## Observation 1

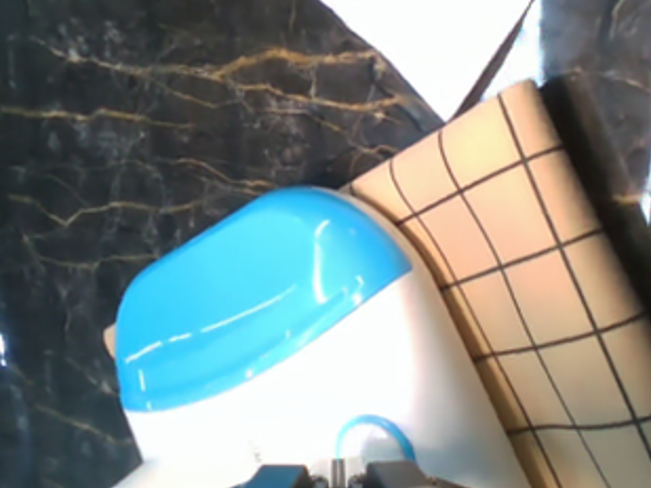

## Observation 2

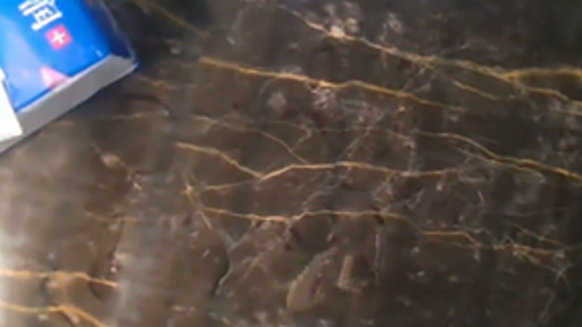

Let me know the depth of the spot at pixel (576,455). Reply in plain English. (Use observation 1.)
Around 0.260 metres.

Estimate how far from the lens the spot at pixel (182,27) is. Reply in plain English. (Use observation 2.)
0.429 metres, roughly.

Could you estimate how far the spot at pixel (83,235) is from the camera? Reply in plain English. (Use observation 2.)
The spot at pixel (83,235) sits about 0.432 metres away.

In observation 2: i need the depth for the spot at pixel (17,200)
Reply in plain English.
The camera is 0.435 metres from the spot at pixel (17,200).

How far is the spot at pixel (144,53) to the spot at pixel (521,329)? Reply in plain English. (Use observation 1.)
I'd say 0.179 metres.

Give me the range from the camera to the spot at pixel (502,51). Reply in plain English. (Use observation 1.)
It's 0.255 metres away.

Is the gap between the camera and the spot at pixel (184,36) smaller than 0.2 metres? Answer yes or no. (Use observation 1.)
No.

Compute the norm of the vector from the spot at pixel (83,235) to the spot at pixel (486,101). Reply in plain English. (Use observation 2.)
Straight line: 0.195 metres.

